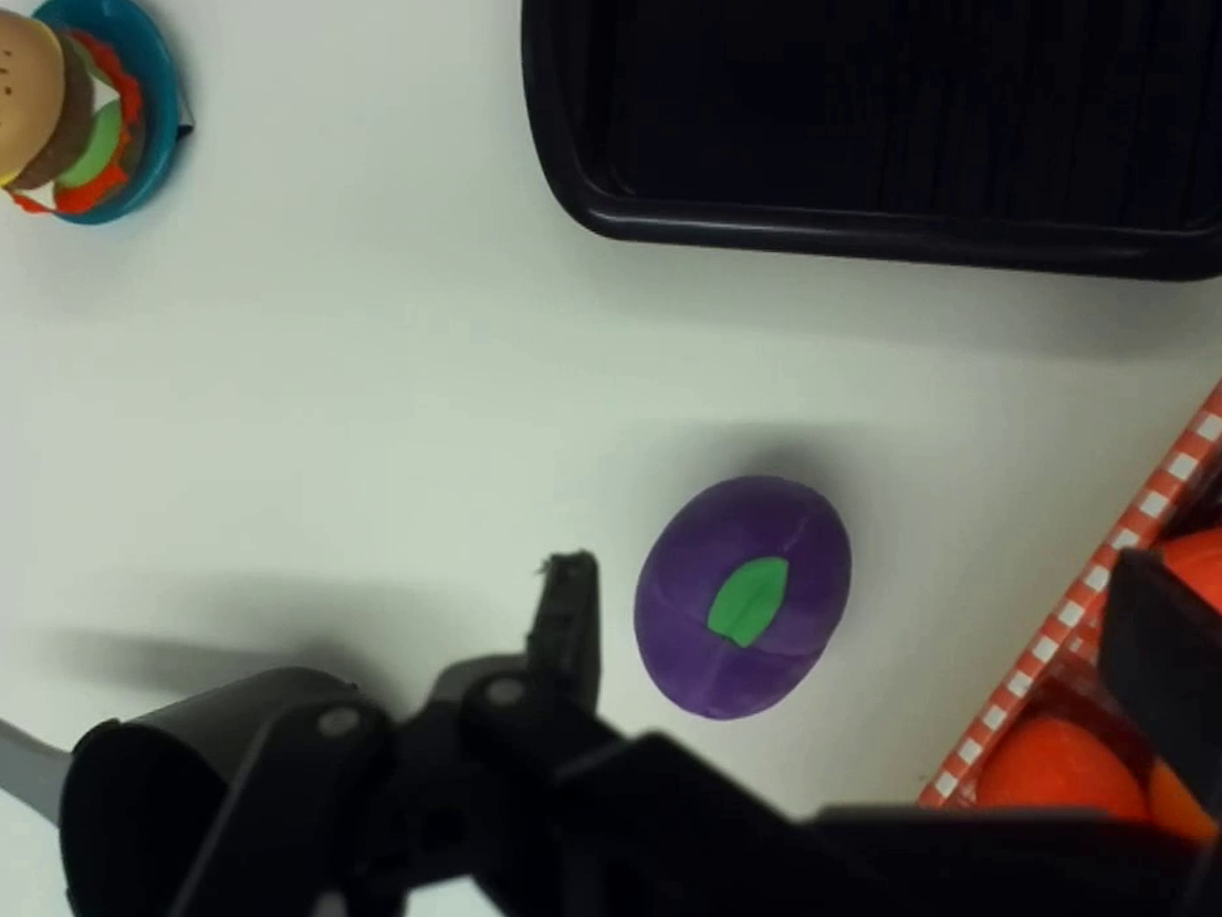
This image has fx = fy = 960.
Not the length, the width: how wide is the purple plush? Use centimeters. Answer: About 6.2 centimeters.
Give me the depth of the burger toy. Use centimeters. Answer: 36.6 centimeters, roughly.
